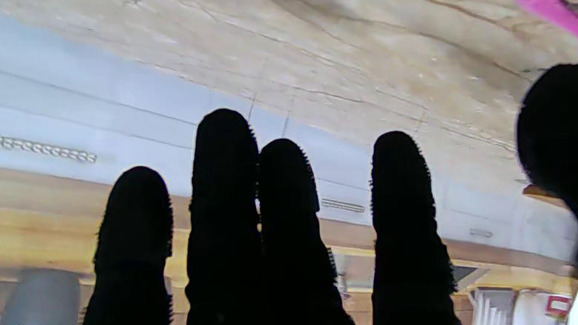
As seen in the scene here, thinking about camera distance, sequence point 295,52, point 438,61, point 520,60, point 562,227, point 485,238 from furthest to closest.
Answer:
point 562,227, point 485,238, point 295,52, point 438,61, point 520,60

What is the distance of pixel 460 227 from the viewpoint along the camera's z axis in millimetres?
722

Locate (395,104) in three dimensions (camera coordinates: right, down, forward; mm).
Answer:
(73, -40, 272)

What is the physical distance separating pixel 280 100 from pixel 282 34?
17.1 centimetres

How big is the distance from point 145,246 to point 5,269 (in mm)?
314

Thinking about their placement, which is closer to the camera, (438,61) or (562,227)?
(438,61)

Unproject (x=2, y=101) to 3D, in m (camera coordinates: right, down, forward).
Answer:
(-0.229, -0.049, 0.330)

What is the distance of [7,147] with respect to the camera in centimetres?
33.7

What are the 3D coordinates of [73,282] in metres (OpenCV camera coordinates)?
(-0.191, 0.106, 0.373)

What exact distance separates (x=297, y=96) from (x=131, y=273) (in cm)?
24.4

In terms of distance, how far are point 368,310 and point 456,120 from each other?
1.276 ft

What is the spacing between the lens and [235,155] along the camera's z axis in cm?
11.1

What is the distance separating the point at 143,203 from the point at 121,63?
11.92 inches

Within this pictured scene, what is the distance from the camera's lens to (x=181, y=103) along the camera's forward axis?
1.357 ft

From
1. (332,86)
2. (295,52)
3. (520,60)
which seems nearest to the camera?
(520,60)

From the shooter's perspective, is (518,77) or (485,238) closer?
(518,77)

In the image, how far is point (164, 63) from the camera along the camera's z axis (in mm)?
346

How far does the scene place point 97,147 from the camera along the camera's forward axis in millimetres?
376

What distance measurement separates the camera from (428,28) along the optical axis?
14.7cm

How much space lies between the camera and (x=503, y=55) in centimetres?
15.2

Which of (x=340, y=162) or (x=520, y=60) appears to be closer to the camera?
(x=520, y=60)

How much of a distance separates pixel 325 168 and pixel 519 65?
0.380m

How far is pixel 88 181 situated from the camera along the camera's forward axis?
1.235 ft
